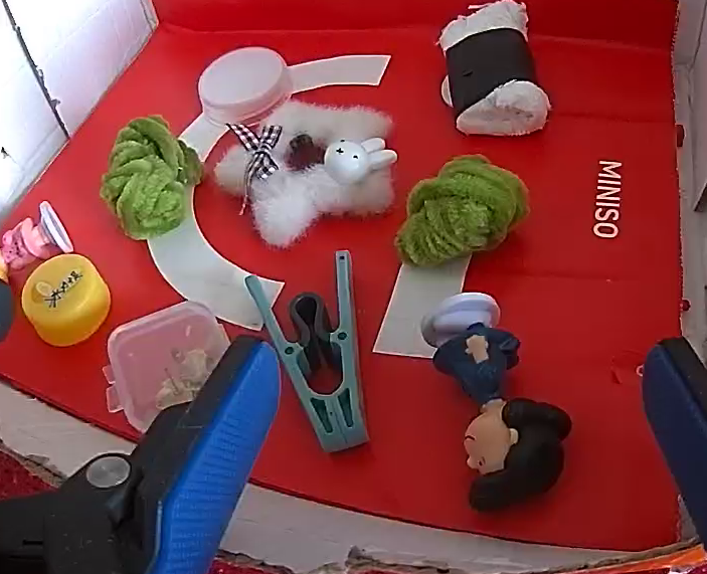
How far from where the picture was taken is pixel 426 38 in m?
0.234

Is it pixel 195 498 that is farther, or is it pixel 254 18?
pixel 254 18

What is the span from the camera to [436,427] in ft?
0.491

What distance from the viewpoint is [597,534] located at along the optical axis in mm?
126

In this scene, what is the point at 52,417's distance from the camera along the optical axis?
0.164 metres

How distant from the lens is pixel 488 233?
6.40 inches

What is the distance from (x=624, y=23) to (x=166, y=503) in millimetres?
217

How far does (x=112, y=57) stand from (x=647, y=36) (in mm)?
234

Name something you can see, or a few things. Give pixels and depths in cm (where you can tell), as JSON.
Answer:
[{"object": "red floor", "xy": [624, 309], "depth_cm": 15.5}, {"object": "dark-haired figurine", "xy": [518, 439], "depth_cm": 12.2}, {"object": "clear small container", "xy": [161, 364]}, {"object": "teal clothes peg", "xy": [317, 349], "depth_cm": 15.8}, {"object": "white fluffy bunny clip", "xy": [312, 173], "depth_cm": 18.8}, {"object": "black-and-white roll", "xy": [493, 72], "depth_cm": 19.3}]

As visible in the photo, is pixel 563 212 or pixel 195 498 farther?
pixel 563 212

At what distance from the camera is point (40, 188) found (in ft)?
0.753

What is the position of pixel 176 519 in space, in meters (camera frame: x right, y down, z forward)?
(-0.024, 0.030, 0.075)

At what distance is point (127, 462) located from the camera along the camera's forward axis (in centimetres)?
8.1

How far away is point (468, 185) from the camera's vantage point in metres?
0.156

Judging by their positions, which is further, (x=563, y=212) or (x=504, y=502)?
(x=563, y=212)

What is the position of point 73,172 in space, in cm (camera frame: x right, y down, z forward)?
(-11.5, -4.3, 23.2)

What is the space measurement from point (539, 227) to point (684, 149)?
2.37 inches

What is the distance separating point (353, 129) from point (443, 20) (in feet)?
0.231
